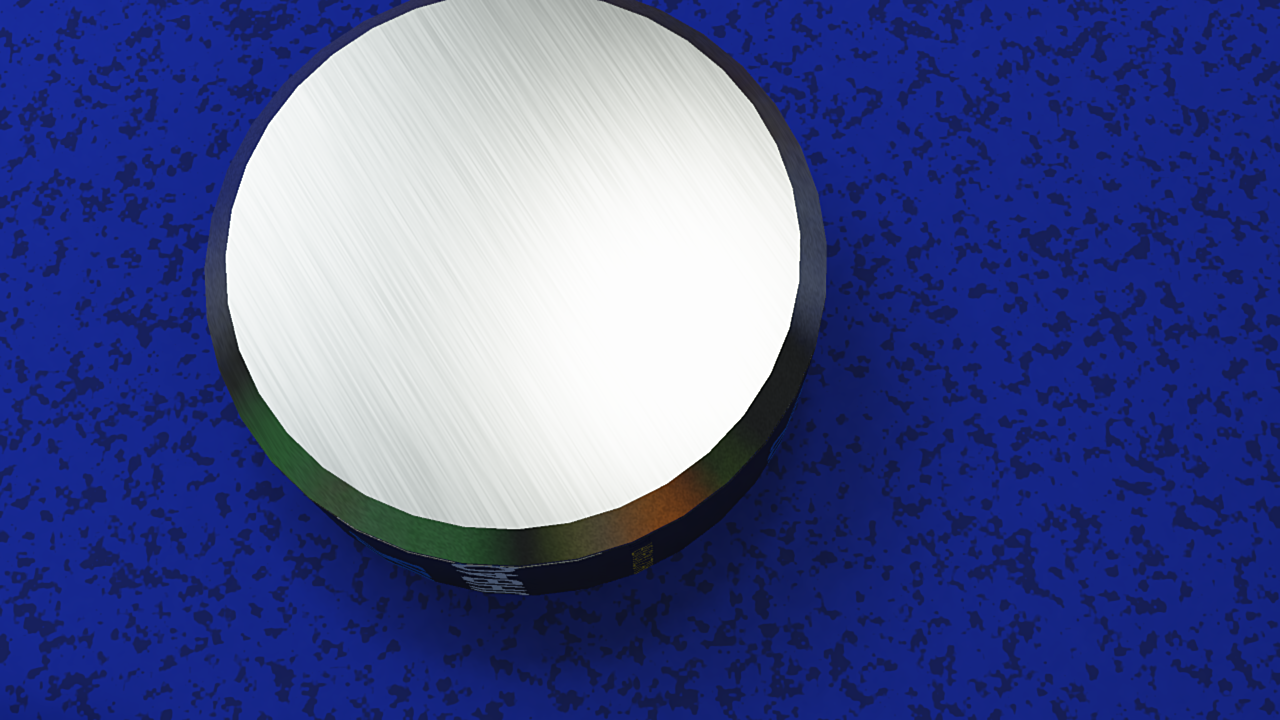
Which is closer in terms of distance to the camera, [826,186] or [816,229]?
[816,229]

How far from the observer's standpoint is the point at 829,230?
0.802ft

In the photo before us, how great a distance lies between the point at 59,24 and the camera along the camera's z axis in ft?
0.842

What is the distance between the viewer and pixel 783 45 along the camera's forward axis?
25.4 centimetres

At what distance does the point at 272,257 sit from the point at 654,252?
51 mm

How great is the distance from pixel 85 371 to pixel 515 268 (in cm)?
7.8

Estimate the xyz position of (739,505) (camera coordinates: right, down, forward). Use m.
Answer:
(0.015, 0.022, 0.232)

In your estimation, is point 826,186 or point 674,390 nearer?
point 674,390

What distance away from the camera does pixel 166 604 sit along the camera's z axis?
0.229 meters

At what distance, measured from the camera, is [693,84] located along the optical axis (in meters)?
0.213

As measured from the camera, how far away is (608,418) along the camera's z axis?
0.655 ft

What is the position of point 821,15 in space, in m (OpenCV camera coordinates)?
(0.030, -0.057, 0.255)

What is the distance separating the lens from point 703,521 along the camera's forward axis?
21.5 centimetres

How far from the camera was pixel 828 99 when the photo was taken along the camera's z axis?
0.823 feet

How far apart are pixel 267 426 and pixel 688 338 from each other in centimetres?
5.6

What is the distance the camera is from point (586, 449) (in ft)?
0.651

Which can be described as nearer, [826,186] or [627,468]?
[627,468]

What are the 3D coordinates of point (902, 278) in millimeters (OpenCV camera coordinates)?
(41, -13, 242)

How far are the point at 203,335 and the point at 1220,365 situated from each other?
157 millimetres

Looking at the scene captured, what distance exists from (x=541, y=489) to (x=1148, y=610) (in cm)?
9.4

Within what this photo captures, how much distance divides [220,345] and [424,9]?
0.055 metres
